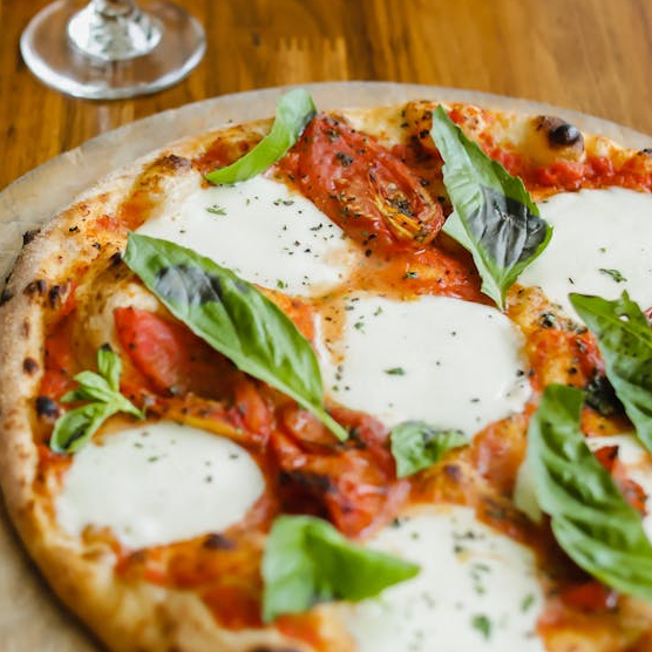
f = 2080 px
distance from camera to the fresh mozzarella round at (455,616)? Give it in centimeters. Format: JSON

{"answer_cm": 58.1}

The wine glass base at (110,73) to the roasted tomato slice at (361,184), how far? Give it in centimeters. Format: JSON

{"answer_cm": 14.7}

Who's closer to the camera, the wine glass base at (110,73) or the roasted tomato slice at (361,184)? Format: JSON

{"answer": "roasted tomato slice"}

